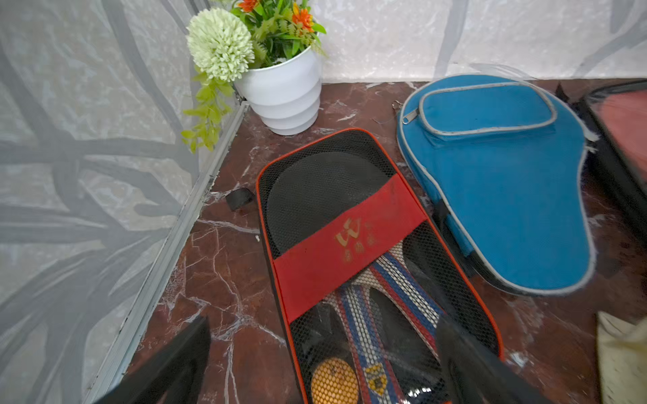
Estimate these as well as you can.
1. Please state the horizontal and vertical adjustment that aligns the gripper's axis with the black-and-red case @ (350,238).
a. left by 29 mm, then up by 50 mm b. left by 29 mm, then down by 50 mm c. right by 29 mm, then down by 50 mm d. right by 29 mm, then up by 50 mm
c. right by 29 mm, then down by 50 mm
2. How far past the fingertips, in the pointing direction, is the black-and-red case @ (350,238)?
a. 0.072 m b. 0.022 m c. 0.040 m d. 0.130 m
d. 0.130 m
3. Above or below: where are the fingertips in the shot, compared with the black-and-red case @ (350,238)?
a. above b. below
b. below
